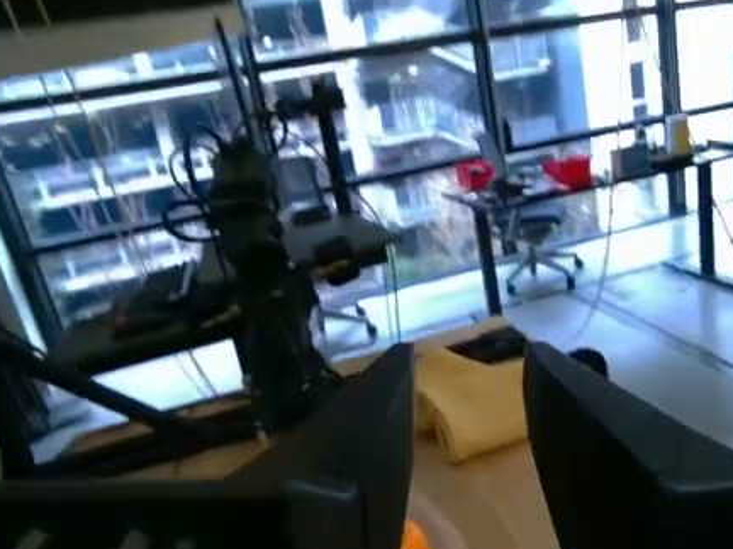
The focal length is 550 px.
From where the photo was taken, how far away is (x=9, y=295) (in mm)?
3377

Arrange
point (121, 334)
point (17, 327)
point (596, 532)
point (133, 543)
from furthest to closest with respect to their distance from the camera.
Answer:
point (17, 327)
point (121, 334)
point (596, 532)
point (133, 543)

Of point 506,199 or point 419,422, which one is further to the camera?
point 506,199

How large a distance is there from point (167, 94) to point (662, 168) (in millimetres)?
2918

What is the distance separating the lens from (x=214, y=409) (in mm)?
889

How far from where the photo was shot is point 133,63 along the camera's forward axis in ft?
11.363

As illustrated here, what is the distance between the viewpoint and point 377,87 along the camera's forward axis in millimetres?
3699

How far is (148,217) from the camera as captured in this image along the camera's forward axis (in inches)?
141.99

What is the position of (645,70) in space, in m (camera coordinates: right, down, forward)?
(2.118, -1.554, 3.964)

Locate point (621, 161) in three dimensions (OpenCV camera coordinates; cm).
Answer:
(132.2, -58.5, 272.4)

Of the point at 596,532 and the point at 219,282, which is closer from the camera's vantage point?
the point at 596,532

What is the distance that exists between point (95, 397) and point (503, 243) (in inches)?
128.85

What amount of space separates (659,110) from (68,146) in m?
4.101

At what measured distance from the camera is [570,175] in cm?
266.1

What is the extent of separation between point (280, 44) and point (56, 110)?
4.552 feet

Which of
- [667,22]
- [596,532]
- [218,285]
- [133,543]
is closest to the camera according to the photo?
[133,543]

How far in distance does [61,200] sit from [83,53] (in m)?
0.879

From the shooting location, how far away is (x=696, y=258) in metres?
3.655

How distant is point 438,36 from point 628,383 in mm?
2598

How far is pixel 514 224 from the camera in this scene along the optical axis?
12.253 ft

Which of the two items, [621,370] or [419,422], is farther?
[621,370]

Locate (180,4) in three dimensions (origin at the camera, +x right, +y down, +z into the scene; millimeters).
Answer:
(-1092, -1609, 3383)

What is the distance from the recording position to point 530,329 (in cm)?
320.6
